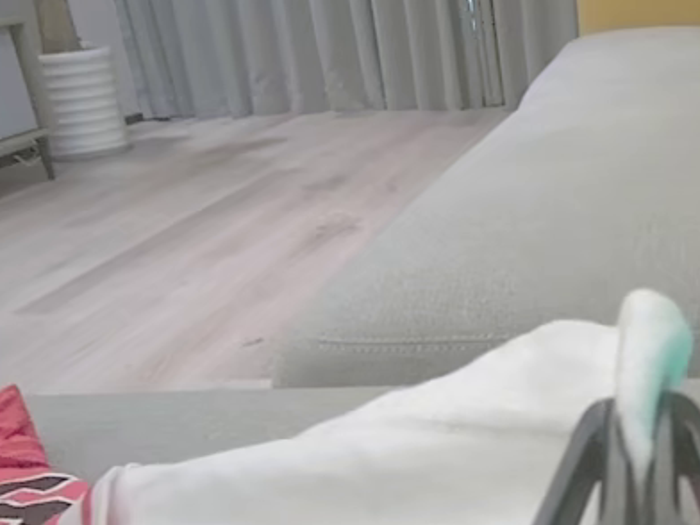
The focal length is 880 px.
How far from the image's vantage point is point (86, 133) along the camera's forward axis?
3498mm

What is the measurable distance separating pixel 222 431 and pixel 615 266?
331 mm

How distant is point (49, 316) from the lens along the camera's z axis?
190.0 centimetres

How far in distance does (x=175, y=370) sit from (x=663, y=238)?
103.2 cm

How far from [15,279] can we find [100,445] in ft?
5.99

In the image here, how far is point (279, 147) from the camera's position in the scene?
3358 millimetres

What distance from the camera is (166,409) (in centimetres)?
50.7

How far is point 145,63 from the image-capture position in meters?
4.17

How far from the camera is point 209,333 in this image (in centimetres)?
168.5

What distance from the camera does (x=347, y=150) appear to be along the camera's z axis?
3160 millimetres

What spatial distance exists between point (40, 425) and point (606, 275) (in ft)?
1.22

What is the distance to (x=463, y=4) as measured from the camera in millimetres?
3618

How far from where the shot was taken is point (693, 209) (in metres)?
0.73

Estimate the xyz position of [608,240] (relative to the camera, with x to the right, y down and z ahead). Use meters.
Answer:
(0.203, -0.021, 0.696)

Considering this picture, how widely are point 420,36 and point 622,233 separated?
314.5 centimetres

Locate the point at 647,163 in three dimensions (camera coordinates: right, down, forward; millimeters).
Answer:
(303, -109, 896)

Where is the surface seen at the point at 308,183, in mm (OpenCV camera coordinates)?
(-106, -225, 2734)
